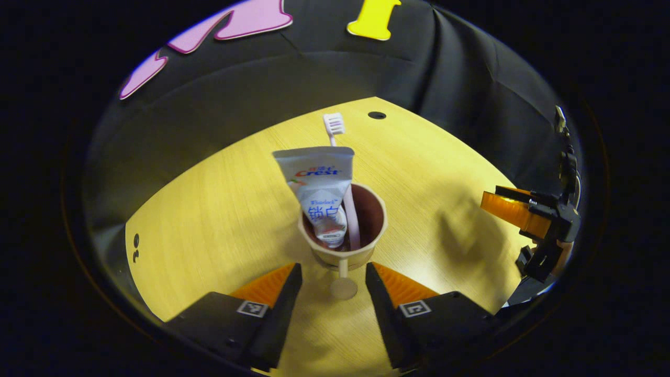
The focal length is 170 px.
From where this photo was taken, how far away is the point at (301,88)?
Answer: Roughly 31.6 centimeters.
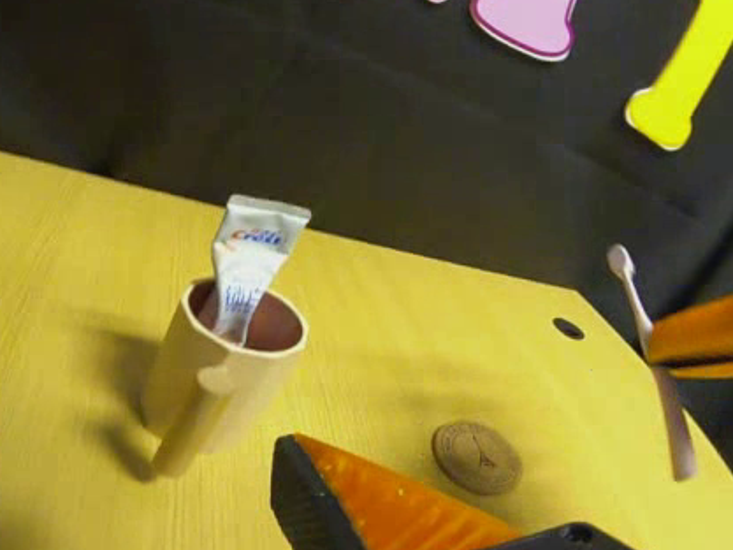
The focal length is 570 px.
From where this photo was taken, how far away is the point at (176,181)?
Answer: Roughly 58.9 centimeters.
